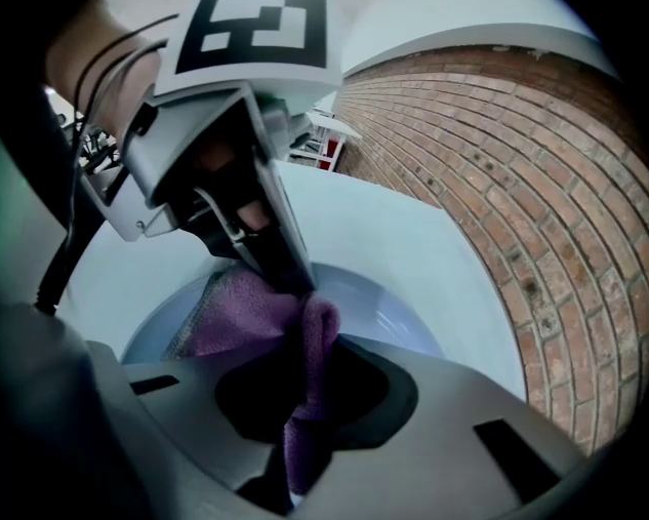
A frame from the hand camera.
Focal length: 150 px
**Question:** Point to the blue plate, then give the depth in cm. Answer in JSON.
**Answer:** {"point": [397, 315], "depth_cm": 12.9}

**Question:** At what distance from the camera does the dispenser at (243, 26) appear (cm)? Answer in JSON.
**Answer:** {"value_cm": null}

**Question:** Where in the image do you see the purple cloth, and how far from the camera (in cm)? Answer in JSON.
**Answer:** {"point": [252, 315], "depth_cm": 9.8}

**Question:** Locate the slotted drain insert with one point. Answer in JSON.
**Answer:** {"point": null}

